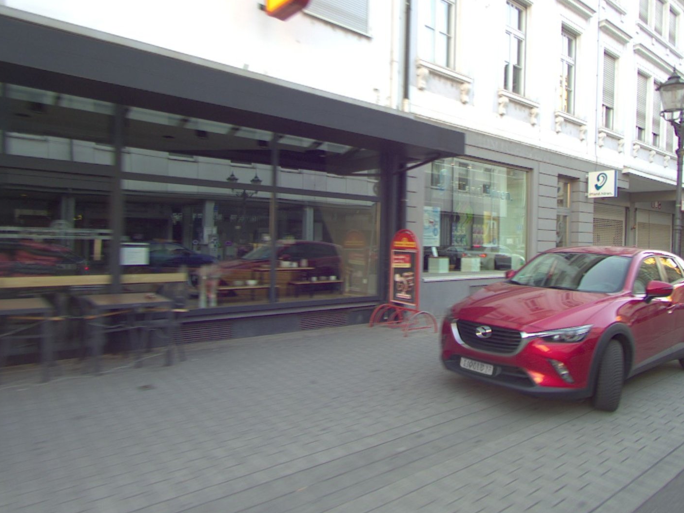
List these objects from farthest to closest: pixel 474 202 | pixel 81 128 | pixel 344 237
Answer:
pixel 474 202 > pixel 344 237 > pixel 81 128

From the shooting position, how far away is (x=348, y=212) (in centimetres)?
962

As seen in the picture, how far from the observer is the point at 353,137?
6.86 metres

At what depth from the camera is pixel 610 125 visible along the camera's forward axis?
14.1m

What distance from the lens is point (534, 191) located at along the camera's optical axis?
11954 mm

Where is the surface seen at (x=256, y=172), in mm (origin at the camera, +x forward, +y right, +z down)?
(26365, -4616, -4394)

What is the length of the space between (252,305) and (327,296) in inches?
54.4

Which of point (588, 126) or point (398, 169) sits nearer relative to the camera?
point (398, 169)

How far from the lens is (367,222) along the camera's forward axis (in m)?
9.16

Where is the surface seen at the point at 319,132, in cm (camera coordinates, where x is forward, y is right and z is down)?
(655, -30, -162)

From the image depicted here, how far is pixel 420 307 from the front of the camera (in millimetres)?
9415

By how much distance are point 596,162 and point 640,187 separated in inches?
294

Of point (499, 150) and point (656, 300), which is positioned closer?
point (656, 300)

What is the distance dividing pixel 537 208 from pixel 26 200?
13.7 meters

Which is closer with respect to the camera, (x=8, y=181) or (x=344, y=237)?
(x=8, y=181)

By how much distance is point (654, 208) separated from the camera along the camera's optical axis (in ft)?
70.3

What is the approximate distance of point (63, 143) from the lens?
9659 mm

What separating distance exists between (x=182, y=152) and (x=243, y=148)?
134cm

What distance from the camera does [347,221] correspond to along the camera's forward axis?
31.6 feet

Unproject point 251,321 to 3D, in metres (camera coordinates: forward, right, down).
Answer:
(7.43, -1.37, 0.94)

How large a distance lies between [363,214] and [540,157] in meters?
5.56

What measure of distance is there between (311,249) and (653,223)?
839 inches

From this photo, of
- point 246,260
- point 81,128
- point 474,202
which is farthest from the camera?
point 474,202
